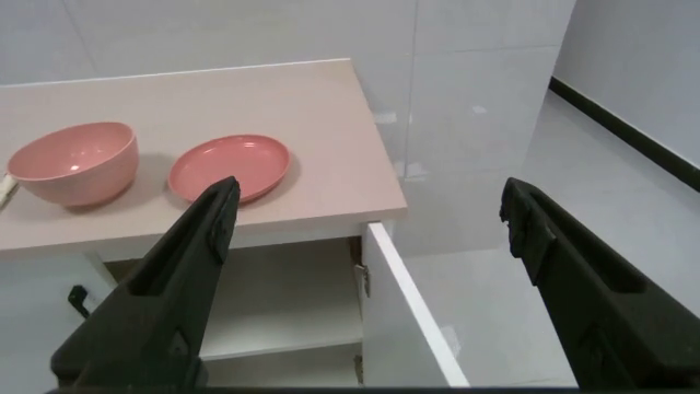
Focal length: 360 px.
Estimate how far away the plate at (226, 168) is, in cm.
50.6
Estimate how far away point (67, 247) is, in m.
0.420
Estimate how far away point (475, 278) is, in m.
1.231
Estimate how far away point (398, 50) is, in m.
0.902
